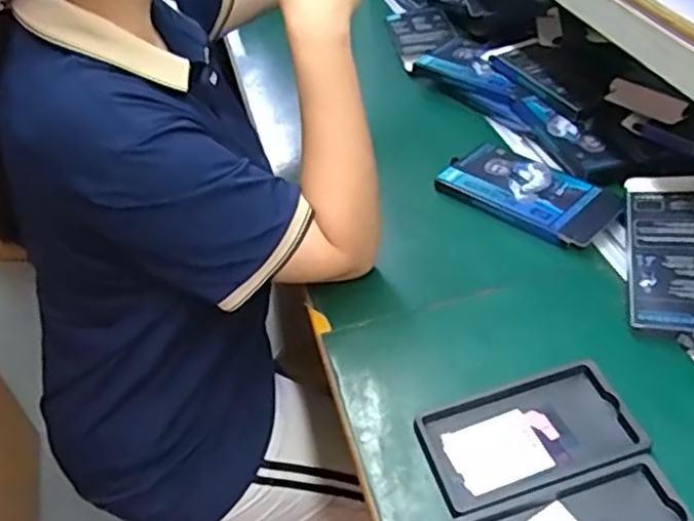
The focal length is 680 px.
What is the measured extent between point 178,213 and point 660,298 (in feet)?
1.402

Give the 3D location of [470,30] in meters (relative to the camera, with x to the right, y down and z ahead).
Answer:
(0.189, -0.353, 1.044)

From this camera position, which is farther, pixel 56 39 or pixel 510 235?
pixel 510 235

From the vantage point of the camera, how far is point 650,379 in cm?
57.0

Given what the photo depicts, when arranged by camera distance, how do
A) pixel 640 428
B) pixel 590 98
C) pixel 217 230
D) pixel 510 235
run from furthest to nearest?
pixel 590 98, pixel 510 235, pixel 217 230, pixel 640 428

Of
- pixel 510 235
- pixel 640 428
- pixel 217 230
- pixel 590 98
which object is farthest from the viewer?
pixel 590 98

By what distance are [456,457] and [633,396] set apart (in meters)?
0.157

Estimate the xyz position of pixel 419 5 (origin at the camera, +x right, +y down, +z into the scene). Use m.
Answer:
(0.119, -0.420, 1.122)

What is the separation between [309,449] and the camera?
853 mm

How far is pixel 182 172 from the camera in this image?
1.822 ft

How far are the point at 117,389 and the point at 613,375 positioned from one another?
0.507 meters

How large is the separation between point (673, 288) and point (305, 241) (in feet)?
1.085

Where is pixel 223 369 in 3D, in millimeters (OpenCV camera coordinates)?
(-144, 127, 792)

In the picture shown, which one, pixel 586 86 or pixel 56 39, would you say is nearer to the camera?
pixel 56 39

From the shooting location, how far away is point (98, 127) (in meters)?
0.528

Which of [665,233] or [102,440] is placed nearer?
[665,233]

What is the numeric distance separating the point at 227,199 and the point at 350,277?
0.153 meters

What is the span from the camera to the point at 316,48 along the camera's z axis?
0.595 m

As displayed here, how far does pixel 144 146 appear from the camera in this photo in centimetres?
53.3

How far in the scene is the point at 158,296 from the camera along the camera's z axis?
69.0 centimetres

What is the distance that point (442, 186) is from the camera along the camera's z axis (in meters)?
0.778

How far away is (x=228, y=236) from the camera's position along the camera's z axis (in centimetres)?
59.8

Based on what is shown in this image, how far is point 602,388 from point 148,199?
1.309ft
